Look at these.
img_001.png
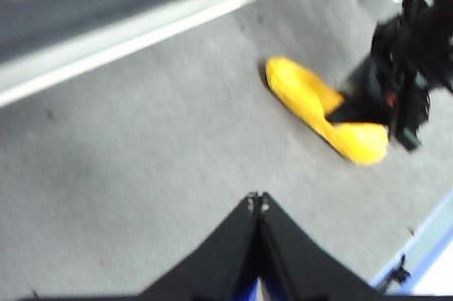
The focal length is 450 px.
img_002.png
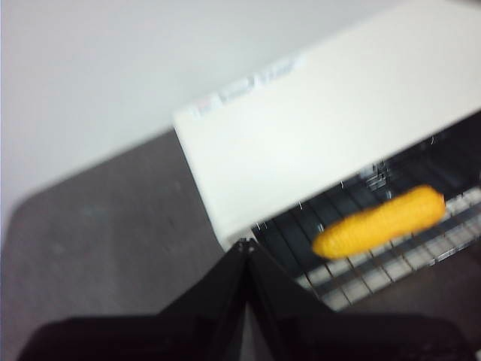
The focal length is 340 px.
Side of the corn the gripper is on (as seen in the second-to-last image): left
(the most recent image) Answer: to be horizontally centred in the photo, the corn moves left.
